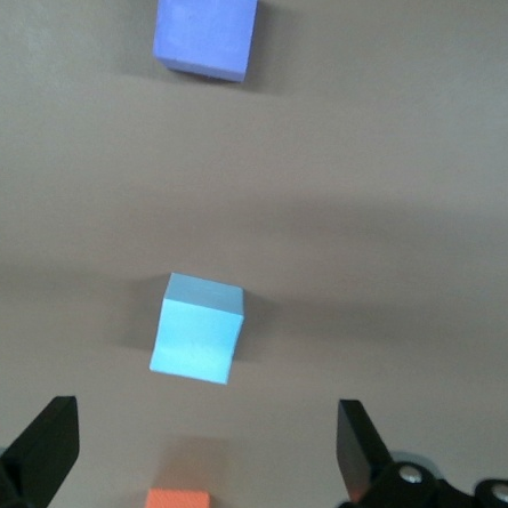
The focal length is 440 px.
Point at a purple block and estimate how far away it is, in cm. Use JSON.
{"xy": [206, 23], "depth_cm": 27.5}
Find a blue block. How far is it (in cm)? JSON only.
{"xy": [196, 328], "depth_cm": 33.3}
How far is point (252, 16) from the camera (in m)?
0.275
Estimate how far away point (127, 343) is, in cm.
39.7
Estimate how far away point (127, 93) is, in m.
0.341
